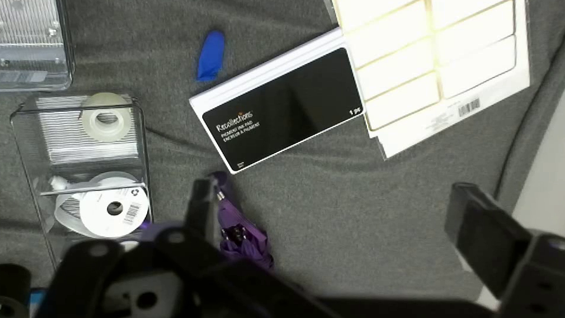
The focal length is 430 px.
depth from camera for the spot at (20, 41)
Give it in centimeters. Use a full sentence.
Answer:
The camera is separated from the spot at (20, 41) by 39.9 centimeters.
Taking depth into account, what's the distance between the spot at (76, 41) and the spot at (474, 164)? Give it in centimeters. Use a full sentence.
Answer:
The segment joining the spot at (76, 41) and the spot at (474, 164) has a length of 55.6 centimeters.
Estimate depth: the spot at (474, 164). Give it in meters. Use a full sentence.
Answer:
The z-distance from the camera to the spot at (474, 164) is 0.656 meters.
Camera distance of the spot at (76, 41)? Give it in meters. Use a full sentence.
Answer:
In camera coordinates, the spot at (76, 41) has a depth of 0.424 meters.
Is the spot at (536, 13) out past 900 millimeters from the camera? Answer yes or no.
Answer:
No.
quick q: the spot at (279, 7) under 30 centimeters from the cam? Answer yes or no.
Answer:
No.
